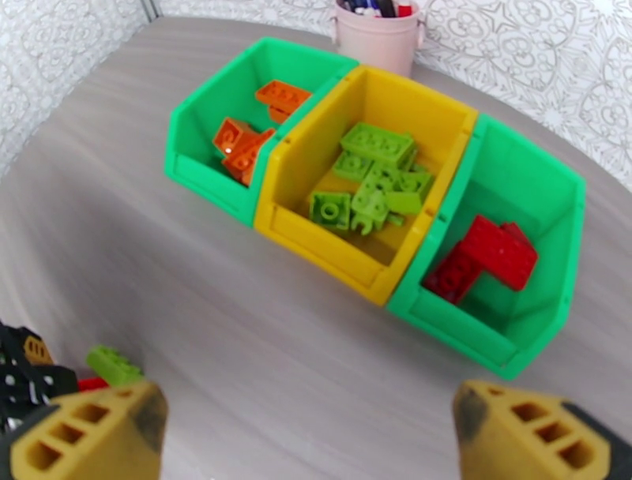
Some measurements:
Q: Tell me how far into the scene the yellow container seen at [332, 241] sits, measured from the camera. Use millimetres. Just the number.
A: 237
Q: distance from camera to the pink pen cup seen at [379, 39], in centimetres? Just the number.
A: 27.7
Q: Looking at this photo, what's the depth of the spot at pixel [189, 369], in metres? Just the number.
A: 0.250
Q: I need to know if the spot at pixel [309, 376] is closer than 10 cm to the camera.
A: No.
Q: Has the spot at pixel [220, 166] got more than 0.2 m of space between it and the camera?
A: Yes.
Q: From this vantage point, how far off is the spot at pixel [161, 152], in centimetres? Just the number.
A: 35.2
